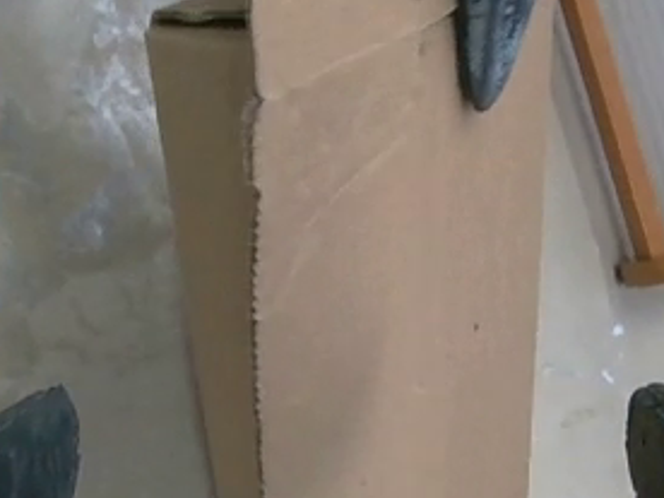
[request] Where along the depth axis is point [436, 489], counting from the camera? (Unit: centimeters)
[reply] ~22.7 centimeters
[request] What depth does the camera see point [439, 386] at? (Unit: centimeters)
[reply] ~21.5 centimeters
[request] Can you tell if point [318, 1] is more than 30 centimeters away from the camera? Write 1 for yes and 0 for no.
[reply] 0
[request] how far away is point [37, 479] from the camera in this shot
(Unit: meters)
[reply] ~0.133 meters
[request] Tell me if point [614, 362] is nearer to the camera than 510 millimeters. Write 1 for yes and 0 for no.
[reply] 1
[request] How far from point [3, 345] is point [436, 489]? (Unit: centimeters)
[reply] ~12.6 centimeters
